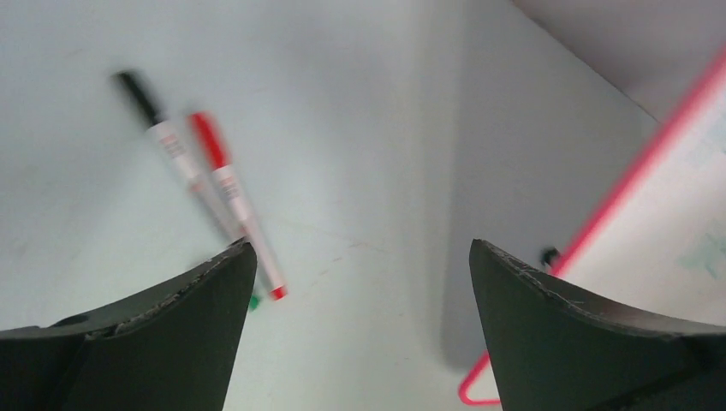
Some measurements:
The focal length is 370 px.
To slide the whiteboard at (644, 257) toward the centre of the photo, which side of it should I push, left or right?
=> right
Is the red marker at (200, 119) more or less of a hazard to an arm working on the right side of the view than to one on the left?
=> less
